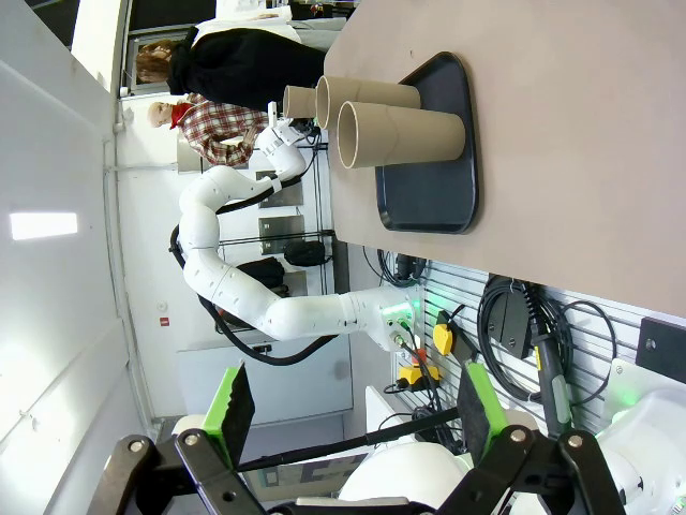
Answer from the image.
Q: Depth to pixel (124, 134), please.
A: Close to 386.4 centimeters.
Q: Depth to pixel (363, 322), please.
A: Close to 100.8 centimeters.
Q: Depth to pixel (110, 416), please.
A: Close to 303.0 centimeters.
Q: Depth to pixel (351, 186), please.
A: Close to 99.1 centimeters.
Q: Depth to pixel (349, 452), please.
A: Close to 103.9 centimeters.
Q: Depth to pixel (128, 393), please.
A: Close to 366.0 centimeters.
